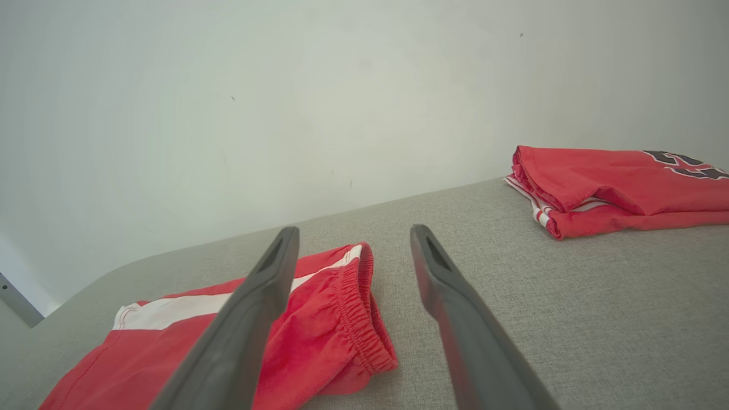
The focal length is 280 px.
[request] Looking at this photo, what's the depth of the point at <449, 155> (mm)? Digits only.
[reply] 609
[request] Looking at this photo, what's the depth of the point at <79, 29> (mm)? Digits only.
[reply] 547
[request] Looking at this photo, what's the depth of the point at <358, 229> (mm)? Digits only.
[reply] 403
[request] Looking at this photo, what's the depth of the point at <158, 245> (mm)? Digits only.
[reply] 759
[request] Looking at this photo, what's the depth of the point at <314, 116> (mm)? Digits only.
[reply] 595
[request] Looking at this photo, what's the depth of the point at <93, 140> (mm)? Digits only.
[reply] 646
